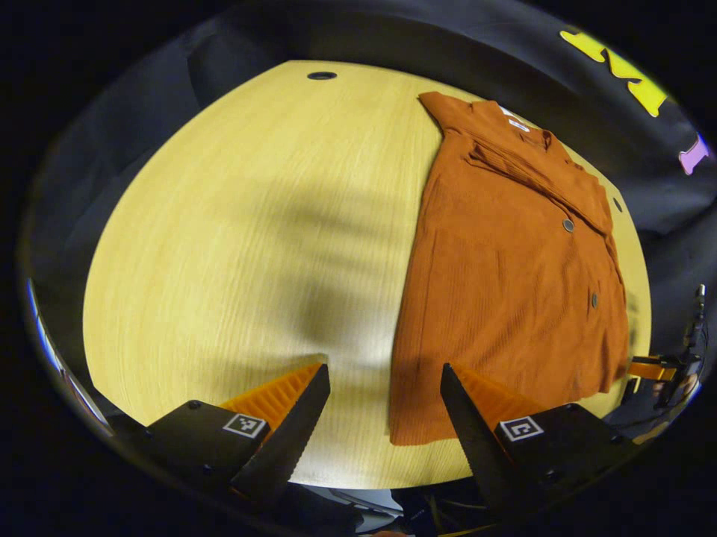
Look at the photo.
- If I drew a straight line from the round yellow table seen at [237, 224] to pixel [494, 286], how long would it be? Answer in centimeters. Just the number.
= 22.5
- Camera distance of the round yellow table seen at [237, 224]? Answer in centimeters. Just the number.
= 17.9
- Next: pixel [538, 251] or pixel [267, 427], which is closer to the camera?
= pixel [267, 427]
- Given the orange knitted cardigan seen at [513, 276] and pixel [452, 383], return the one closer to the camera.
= pixel [452, 383]
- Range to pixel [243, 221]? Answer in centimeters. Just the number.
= 18.1
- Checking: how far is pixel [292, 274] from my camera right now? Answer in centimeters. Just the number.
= 17.4
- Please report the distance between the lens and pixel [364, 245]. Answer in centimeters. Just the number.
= 18.6
